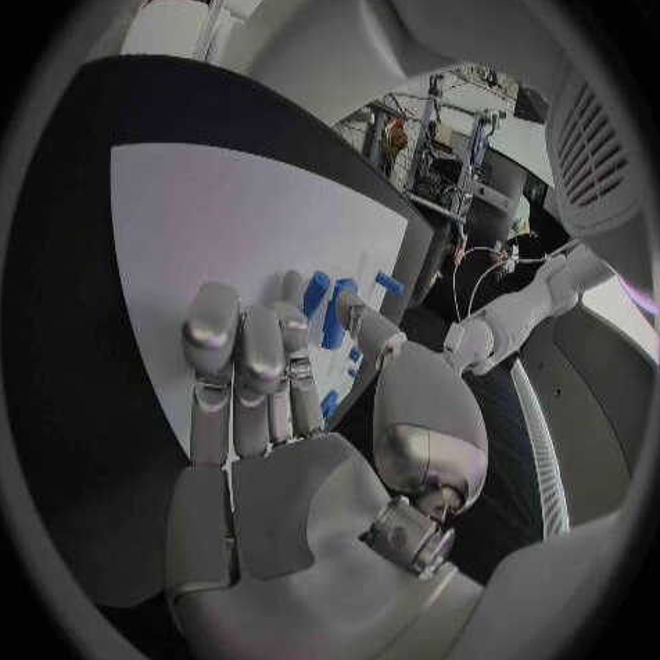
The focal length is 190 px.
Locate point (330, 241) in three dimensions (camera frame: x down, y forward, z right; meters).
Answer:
(-0.065, 0.165, 0.001)

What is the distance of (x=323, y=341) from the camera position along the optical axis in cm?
19.8

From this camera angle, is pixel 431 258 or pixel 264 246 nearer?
pixel 264 246

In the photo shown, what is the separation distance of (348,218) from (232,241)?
11.7 cm

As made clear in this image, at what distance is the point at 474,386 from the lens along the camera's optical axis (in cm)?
161.1

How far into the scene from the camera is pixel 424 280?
135.6 centimetres

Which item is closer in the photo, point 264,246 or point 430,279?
point 264,246

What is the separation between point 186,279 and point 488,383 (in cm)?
258.8

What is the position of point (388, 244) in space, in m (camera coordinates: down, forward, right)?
(-0.110, 0.281, 0.096)

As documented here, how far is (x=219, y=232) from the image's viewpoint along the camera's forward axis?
8.5 centimetres

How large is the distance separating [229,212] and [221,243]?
1.4 cm

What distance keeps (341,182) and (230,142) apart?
10.1 centimetres

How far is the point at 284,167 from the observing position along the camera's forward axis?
9.7cm

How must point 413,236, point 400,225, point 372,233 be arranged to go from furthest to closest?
point 413,236, point 400,225, point 372,233

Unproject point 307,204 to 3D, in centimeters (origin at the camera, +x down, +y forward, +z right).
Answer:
(-7.5, 12.5, -1.7)

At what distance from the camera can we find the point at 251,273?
0.12m

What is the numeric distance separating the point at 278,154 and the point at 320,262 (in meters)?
0.09

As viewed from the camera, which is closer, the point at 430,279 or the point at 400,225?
the point at 400,225

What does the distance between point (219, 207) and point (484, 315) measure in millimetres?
508

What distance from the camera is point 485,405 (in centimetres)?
144.5

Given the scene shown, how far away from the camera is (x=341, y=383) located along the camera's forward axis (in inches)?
15.86

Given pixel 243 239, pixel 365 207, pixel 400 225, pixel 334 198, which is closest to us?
pixel 243 239

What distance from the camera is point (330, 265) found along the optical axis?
18.1cm
